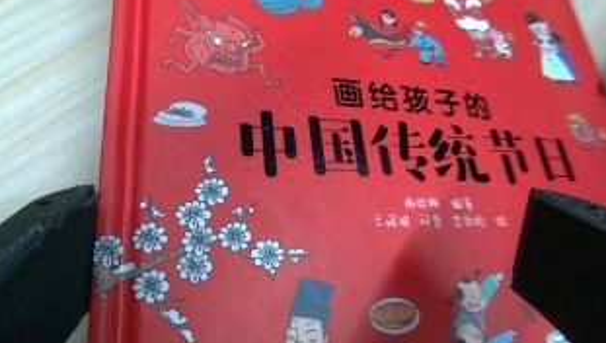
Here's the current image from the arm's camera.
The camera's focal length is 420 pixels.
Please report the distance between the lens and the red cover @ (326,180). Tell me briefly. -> Close to 4.1in.
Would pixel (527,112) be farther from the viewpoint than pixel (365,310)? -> yes
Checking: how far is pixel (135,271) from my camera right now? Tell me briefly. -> Roughly 3.3in.
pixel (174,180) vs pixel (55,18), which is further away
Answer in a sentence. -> My answer is pixel (55,18).
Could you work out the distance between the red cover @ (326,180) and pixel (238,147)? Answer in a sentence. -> That's roughly 0.9in.
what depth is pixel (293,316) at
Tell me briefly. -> Maybe 3.6in.
